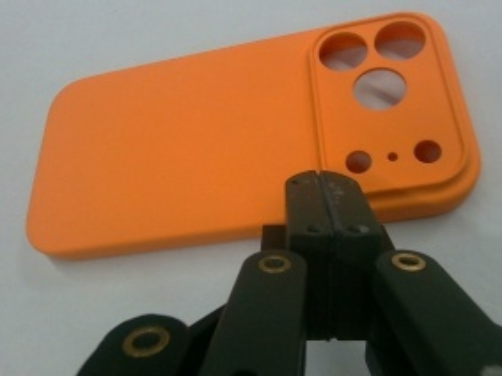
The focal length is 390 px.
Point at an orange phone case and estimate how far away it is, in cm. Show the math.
Position in the image: (181, 135)
Opposite edges: (36, 177), (465, 106)
Size in the image = √((465 − 36)² + (177 − 106)²) = 435 px
Actual size ≈ 15.0 cm
Depth = focal length × actual size / size in the image = 390 × 15.0 / 435 = 13.4 cm
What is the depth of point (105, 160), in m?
0.14
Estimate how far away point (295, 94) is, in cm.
12.8
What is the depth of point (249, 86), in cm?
12.8
